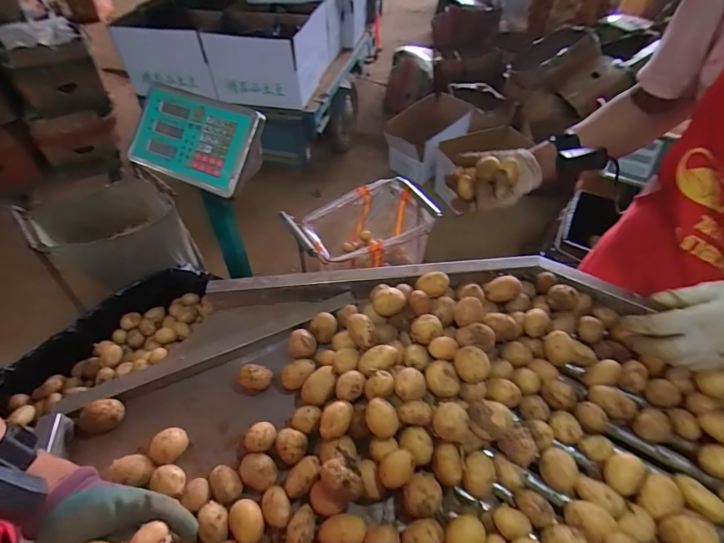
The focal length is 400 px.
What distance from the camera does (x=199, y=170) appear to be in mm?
664

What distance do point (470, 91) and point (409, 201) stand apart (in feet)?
5.157

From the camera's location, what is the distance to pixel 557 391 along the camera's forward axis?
513 mm

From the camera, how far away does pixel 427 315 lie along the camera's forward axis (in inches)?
22.63

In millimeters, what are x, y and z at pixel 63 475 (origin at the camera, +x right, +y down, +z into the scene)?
(-284, 195, 378)

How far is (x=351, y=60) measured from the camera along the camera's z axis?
195.4 centimetres

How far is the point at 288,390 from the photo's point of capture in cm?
57.0

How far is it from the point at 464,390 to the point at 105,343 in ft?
2.366

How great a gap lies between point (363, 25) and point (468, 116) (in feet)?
2.908

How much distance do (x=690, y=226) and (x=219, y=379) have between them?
67.4cm

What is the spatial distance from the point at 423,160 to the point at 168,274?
1442mm

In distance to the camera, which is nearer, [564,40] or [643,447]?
[643,447]

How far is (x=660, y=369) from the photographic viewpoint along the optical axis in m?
0.544

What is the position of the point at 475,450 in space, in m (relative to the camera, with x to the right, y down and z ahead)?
(0.139, 0.218, 0.484)

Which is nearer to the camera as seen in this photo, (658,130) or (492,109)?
(658,130)

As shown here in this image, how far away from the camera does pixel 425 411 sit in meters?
0.490

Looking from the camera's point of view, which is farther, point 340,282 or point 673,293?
point 340,282

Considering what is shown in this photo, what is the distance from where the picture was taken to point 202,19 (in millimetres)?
1661

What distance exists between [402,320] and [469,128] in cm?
160.6

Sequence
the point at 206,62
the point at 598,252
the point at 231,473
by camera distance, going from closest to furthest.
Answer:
1. the point at 231,473
2. the point at 598,252
3. the point at 206,62

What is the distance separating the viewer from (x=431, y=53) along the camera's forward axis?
2.374 metres

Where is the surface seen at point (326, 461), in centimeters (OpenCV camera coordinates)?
(-4.0, 21.7, 45.3)

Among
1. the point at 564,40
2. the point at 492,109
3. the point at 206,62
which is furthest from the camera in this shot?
the point at 492,109
